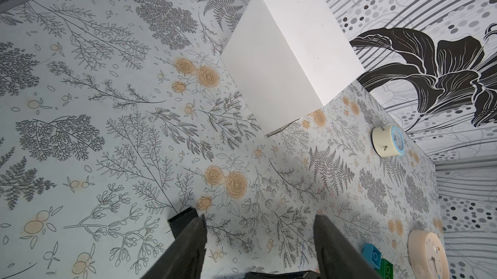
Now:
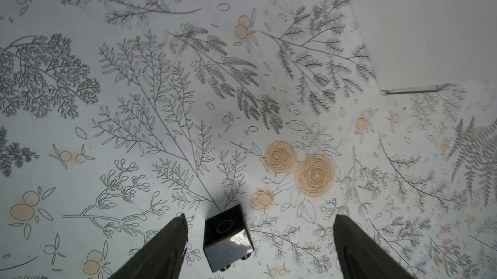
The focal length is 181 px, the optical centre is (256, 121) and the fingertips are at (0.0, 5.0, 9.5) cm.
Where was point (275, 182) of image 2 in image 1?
[212, 190]
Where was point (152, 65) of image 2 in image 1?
[138, 128]
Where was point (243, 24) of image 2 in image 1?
[188, 106]
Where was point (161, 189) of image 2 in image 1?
[138, 201]
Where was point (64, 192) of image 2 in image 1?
[69, 209]
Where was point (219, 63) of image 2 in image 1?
[176, 126]
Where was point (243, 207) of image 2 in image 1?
[192, 209]
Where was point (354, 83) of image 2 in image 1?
[250, 132]
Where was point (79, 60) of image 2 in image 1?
[93, 127]
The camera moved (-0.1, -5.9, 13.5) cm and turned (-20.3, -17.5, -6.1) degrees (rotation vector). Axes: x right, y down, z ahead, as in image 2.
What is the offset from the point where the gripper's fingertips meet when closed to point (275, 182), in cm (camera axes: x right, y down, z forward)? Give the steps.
Match in image 1: (212, 190)
Lens distortion: small
Corrected for the turn = (212, 190) rotated by (20.3, 17.5, 6.1) degrees = (266, 120)
Parallax in y = 120 - 182 = -62 px
Pixels from centre = 120 - 121 = -1 px
Depth = (focal length · move down - pixels from centre · move ahead) / parallax = (181 · (-5.9) - (-1) · 13.5) / (-62) = (-1067.9 - (-13.5)) / (-62) = -1054.4 / (-62) = 17.0 cm
Right of the camera ≈ 1.8 cm
Down from the camera ≈ 5.4 cm
From the fingertips = (right, down, depth) - fingertips = (1.8, 5.4, 17.0) - (0.0, 5.0, 9.5) = (1.8, 0.4, 7.5) cm
Would the fingertips close on that exact spot? no
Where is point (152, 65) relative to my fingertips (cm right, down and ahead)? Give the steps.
Match in image 1: (138, 128)
Lens distortion: small
Corrected for the turn = (138, 128) rotated by (20.3, 17.5, 6.1) degrees = (205, 56)
Parallax in x = 205 - 152 = 53 px
Pixels from centre = 205 - 256 = -51 px
Depth = (focal length · move right - pixels from centre · move ahead) / parallax = (181 · (-0.1) - (-51) · 13.5) / 53 = (-18.1 - (-688.5)) / 53 = 670.4 / 53 = 12.6 cm
Right of the camera ≈ -7.3 cm
Down from the camera ≈ -3.7 cm
From the fingertips = (right, down, depth) - fingertips = (-7.3, -3.7, 12.6) - (0.0, 5.0, 9.5) = (-7.3, -8.7, 3.1) cm
Would the fingertips close on that exact spot? no
